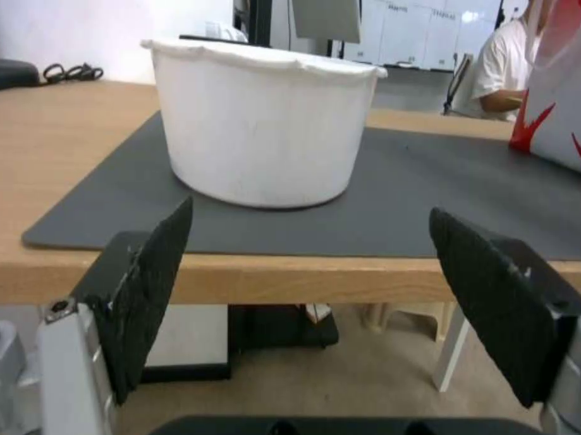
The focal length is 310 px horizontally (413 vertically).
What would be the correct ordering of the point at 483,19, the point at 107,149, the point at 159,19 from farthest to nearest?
the point at 483,19, the point at 159,19, the point at 107,149

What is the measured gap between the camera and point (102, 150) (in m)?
0.358

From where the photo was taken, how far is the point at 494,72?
1.873 meters

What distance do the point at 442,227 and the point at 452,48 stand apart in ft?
11.219

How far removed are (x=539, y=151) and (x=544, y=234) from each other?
32.6 centimetres

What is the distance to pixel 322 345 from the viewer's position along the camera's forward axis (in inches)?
48.70

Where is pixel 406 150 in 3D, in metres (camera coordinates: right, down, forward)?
(0.196, -0.085, 0.516)

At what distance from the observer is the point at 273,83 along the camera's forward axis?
0.740ft

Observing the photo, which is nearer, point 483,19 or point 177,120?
point 177,120

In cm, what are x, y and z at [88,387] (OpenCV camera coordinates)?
(-4.1, 2.6, 6.1)

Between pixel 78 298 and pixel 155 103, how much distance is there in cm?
58.0

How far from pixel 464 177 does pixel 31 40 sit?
0.937 metres

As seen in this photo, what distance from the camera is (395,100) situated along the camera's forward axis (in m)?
3.162

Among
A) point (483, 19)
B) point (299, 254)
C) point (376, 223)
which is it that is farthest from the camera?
point (483, 19)

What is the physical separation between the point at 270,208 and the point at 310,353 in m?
1.030

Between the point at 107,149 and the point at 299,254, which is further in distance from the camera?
the point at 107,149

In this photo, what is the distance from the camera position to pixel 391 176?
40.1cm

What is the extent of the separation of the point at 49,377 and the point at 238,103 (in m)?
0.191

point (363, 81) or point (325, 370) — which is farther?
point (325, 370)

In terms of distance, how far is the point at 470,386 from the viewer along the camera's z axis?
1.193 metres

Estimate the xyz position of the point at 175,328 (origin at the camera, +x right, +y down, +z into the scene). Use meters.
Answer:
(-0.381, 0.277, 1.010)

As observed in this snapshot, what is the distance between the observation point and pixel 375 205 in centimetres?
32.3

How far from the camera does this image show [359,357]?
1.238 metres
